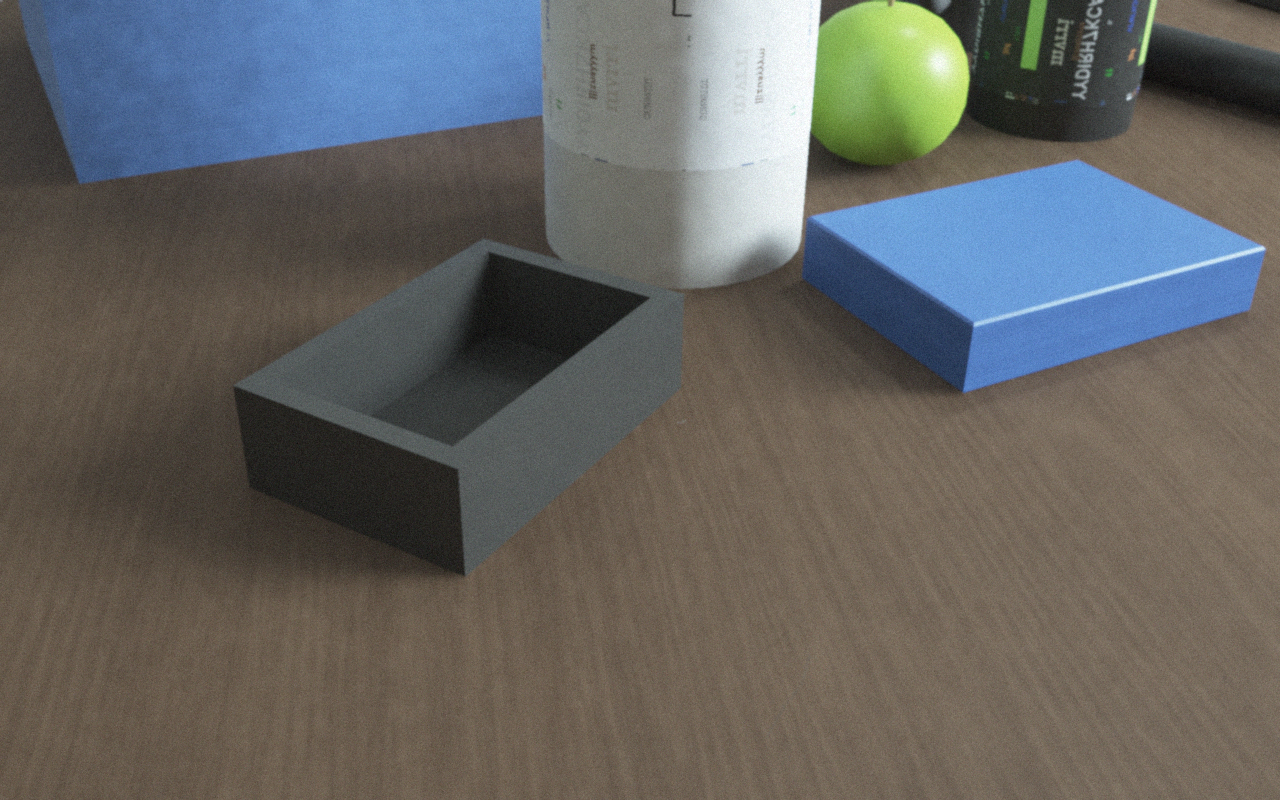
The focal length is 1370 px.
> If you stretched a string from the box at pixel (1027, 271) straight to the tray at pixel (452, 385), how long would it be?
about 170 mm
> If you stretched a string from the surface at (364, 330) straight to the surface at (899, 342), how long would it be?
about 157 mm
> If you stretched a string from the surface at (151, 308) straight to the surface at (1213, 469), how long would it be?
about 309 mm
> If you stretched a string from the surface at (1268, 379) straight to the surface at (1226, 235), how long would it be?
about 55 mm
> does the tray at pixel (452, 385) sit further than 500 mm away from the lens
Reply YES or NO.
NO
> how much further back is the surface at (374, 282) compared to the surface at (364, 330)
about 87 mm
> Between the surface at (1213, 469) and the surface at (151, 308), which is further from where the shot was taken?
the surface at (151, 308)
